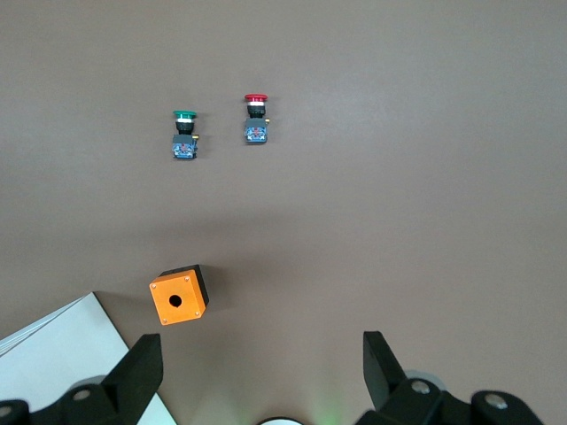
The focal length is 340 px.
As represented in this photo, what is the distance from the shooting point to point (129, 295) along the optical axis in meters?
0.65

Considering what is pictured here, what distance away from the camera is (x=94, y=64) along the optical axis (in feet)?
1.89

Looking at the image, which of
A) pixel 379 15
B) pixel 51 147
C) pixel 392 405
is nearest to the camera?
pixel 392 405

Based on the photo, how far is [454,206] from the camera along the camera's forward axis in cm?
61.2

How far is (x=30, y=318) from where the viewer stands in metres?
0.66

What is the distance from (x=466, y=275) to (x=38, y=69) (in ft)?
2.76

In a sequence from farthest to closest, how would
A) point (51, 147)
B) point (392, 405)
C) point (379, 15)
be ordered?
point (51, 147) → point (379, 15) → point (392, 405)

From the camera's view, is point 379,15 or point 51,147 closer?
point 379,15

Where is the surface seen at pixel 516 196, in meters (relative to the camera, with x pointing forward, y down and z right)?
(0.607, -0.032, 0.413)

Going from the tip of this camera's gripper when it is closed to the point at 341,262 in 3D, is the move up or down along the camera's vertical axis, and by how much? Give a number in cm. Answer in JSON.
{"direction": "down", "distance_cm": 3.0}

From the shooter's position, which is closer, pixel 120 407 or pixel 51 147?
pixel 120 407

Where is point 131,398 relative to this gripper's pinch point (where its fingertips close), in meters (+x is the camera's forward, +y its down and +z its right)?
(-0.043, 0.006, -0.044)

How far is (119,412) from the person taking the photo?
114 millimetres

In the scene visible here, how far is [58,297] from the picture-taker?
650mm

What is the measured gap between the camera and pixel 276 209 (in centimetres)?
61.7

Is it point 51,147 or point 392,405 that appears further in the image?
point 51,147

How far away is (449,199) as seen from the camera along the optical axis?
610mm

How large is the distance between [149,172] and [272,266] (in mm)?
279

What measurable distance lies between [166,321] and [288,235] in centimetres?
26.1

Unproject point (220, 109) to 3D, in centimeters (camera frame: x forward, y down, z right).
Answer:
(58.8, -18.0, -11.3)

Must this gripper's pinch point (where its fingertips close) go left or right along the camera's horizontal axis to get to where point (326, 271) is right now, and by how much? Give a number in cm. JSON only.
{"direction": "right", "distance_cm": 8.6}

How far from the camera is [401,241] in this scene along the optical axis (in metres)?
0.62

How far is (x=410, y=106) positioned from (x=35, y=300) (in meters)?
0.78

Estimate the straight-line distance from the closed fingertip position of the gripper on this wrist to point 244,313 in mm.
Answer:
511

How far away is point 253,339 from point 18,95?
606 millimetres

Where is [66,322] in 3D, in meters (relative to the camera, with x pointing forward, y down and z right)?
(0.546, 0.175, -0.353)

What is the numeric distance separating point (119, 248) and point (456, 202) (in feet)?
2.04
